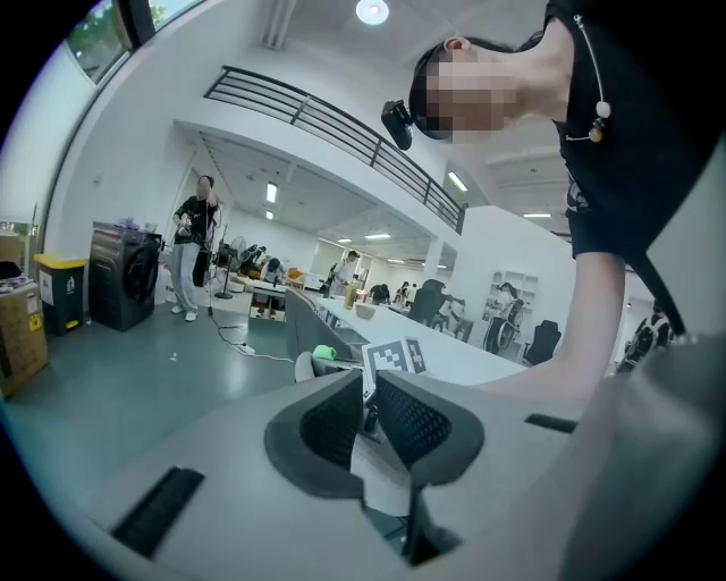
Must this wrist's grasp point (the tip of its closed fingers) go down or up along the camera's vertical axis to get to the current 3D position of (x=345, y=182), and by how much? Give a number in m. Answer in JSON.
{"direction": "up", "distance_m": 1.677}

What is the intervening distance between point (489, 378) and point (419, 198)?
3745mm

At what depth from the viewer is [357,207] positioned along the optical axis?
3644 millimetres

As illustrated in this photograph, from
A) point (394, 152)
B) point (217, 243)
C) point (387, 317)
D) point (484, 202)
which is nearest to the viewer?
point (387, 317)

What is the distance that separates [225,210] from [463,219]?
23.676ft

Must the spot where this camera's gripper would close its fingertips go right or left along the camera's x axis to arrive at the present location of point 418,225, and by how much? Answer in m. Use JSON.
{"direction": "right", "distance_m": 1.083}

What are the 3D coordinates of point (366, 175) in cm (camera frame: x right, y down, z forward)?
(4.4, -180.4, 244.8)

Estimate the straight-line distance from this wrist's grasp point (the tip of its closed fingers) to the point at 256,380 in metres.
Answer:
1.390

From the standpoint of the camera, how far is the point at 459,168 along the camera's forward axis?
387.5 cm

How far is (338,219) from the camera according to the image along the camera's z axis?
467.2 cm

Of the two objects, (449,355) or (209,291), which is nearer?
(449,355)

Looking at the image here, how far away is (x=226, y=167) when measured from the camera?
2.624m

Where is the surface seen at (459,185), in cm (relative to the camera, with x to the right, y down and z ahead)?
(304.8, -326.3, 454.9)

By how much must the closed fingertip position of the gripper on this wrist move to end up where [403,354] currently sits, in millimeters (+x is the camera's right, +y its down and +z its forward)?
(45, 38, 110)

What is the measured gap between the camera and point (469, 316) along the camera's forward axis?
11.080ft

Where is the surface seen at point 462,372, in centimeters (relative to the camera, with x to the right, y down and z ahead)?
(32.0, 27.8, 48.0)

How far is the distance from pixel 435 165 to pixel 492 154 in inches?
104.19

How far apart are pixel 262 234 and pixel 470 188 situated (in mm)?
7015

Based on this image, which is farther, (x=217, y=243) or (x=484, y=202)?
(x=484, y=202)

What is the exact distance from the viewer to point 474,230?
367.7 cm

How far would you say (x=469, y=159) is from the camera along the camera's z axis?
379.4 centimetres

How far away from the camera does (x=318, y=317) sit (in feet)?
1.779

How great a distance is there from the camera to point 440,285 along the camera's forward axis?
1.982 metres

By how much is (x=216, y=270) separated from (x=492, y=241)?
7070 millimetres

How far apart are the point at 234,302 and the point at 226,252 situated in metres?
2.466

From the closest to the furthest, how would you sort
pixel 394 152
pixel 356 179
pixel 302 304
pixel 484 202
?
pixel 302 304
pixel 356 179
pixel 394 152
pixel 484 202

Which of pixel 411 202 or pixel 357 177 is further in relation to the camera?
pixel 411 202
